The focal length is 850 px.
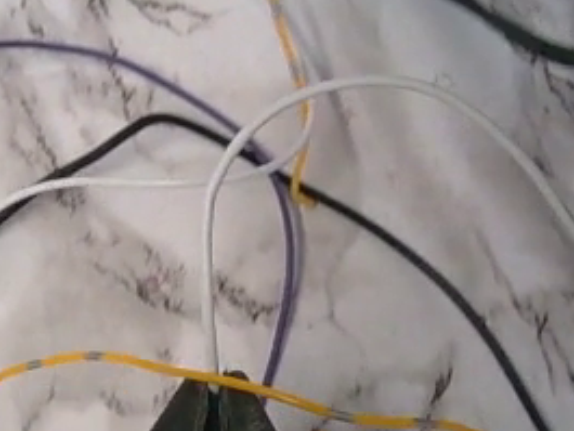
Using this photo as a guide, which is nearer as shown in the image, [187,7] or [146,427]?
[146,427]

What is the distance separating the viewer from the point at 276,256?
0.20 metres

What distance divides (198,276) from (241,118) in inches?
1.67

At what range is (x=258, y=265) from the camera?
0.666 ft

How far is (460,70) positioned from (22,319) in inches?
5.03

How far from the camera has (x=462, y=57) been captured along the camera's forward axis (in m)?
0.23

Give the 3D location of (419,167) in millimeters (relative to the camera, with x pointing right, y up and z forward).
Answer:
(33, 12, 218)

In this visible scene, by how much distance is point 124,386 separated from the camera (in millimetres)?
188

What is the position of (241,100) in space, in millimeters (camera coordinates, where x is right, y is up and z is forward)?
(-12, 28, 216)

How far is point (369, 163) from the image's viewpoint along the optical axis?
0.22 meters

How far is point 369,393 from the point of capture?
0.20 metres

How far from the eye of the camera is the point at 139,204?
0.667 ft

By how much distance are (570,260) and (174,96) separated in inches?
4.20

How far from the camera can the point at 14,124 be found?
0.20 meters

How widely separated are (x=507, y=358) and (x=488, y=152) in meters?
0.05

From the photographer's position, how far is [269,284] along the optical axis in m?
0.20

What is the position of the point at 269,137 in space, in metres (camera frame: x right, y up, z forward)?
(-0.005, 0.019, 0.214)

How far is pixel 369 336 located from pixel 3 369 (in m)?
0.09

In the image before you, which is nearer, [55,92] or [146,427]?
[146,427]

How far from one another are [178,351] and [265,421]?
0.08 meters

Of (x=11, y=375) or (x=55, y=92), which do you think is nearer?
(x=11, y=375)
